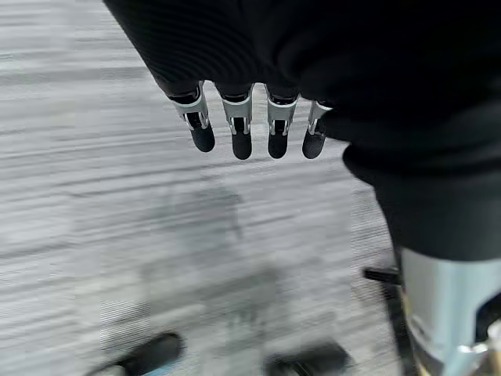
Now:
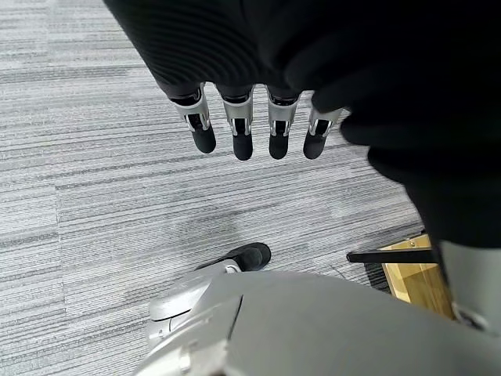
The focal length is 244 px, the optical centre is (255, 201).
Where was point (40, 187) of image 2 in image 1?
[55, 195]
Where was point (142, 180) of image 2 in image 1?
[157, 189]
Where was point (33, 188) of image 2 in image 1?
[48, 196]
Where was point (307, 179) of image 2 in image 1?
[324, 192]
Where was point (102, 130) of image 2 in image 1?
[120, 136]
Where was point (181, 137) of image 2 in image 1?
hidden
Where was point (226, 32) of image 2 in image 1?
on the gripper
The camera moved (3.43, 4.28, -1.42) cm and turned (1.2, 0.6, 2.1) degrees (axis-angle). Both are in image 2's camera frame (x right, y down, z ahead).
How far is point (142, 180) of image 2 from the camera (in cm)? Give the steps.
Same point in image 1: (157, 189)
Lens distortion: small
Corrected for the turn = (157, 189) rotated by (-1.2, -0.6, -2.1) degrees = (154, 198)
Parallax in y = 198 − 180 = 18 px
Pixels from centre = 198 − 201 = -3 px
Depth = (focal length × move down − pixels from centre × move ahead) / parallax = (244 × 4.28 − (-3) × (-1.42)) / 18 = (1044.32 − 4.26) / 18 = 1040.06 / 18 = 57.8 cm
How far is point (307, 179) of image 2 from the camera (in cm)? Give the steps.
Same point in image 1: (324, 192)
Lens distortion: small
Corrected for the turn = (324, 192) rotated by (-1.2, -0.6, -2.1) degrees = (321, 195)
Parallax in y = 195 − 179 = 16 px
Pixels from centre = 195 − 201 = -6 px
Depth = (focal length × move down − pixels from centre × move ahead) / parallax = (244 × 4.28 − (-6) × (-1.42)) / 16 = (1044.32 − 8.52) / 16 = 1035.8 / 16 = 64.7 cm
